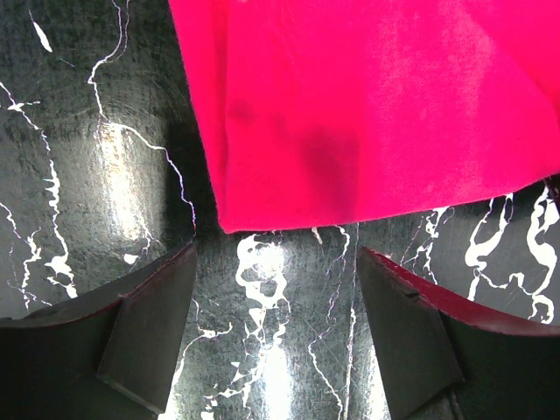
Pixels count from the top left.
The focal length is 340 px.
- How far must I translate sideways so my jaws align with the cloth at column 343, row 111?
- 2.8 centimetres right
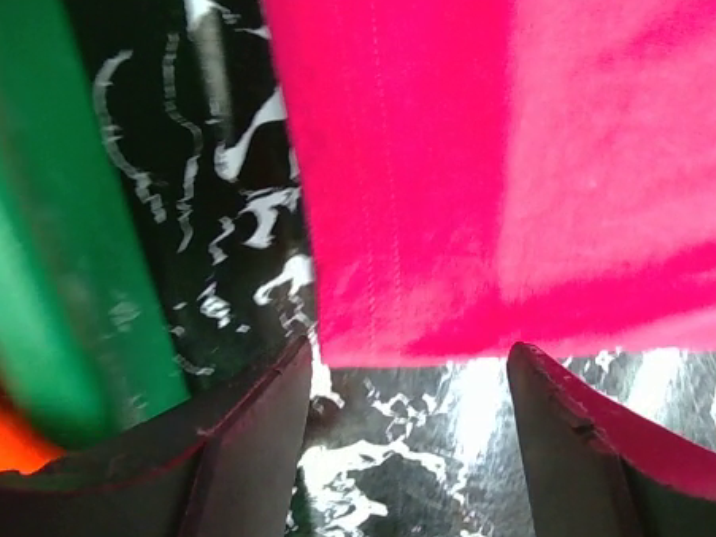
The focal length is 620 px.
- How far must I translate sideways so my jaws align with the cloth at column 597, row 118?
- 4.3 centimetres right
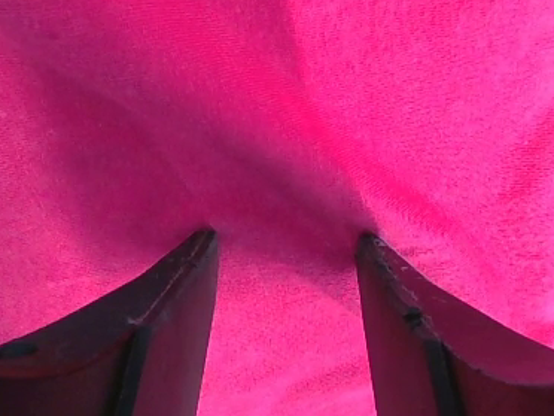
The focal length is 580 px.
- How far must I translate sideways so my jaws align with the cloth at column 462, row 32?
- 4.0 centimetres right
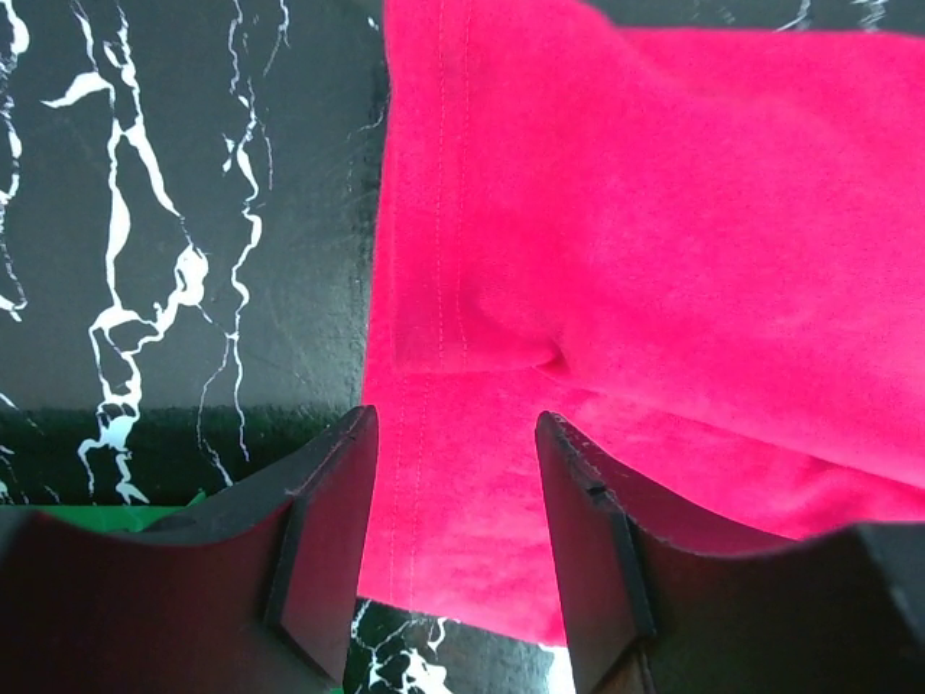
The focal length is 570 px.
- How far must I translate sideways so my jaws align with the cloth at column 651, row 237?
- 5.4 centimetres right
